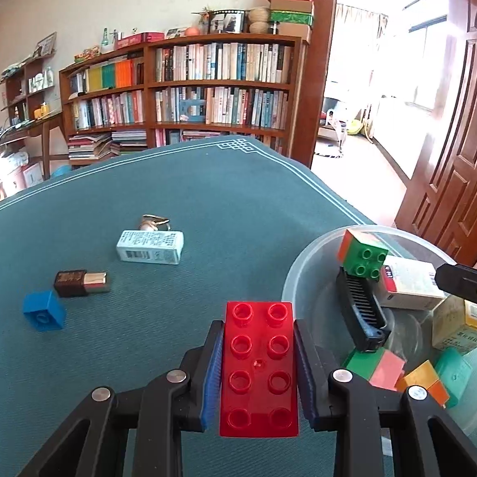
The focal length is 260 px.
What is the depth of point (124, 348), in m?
0.174
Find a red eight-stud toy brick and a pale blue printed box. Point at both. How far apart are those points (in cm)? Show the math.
Red eight-stud toy brick: at (259, 369), depth: about 9.9 cm
Pale blue printed box: at (149, 247), depth: about 22.3 cm
Offset in the image plane: about 11.7 cm
Depth offset = 22.3 - 9.9 = 12.4 cm
Straight-line distance = sqrt(offset in the image plane^2 + depth offset^2) = sqrt(11.7^2 + 12.4^2) = 17.0 cm
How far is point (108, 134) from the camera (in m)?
1.325
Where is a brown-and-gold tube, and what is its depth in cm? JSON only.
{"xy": [81, 282], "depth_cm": 19.0}
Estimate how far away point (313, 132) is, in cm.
128.9
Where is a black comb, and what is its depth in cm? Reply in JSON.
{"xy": [362, 313], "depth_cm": 16.8}
